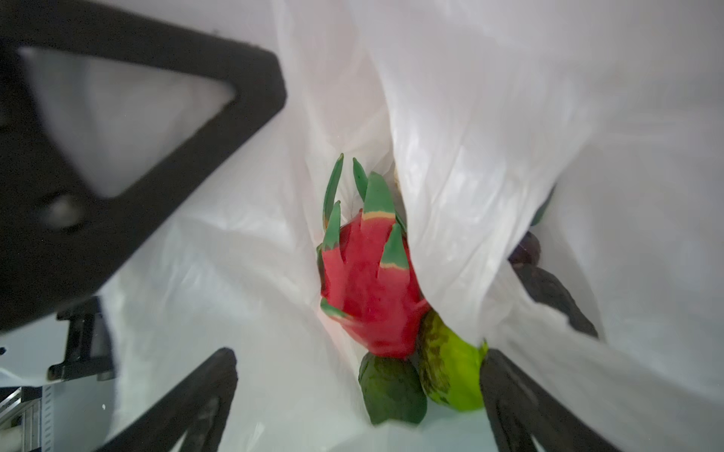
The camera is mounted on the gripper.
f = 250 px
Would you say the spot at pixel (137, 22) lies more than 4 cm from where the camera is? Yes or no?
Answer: Yes.
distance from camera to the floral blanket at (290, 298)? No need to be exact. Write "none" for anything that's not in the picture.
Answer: none
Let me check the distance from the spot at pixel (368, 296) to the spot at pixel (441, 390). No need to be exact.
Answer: 9 cm.
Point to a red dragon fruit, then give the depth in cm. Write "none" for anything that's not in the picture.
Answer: (367, 281), 20 cm
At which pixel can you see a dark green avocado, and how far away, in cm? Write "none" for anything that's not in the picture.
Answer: (392, 391), 21 cm
